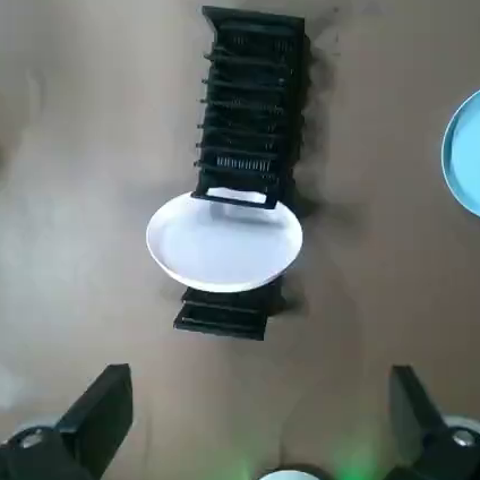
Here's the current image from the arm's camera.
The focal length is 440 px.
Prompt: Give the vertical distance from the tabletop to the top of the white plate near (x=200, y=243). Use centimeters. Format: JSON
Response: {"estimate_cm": 16.7}

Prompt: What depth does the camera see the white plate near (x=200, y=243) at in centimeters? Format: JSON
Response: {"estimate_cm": 54.0}

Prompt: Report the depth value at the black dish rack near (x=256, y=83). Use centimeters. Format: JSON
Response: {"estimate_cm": 55.6}

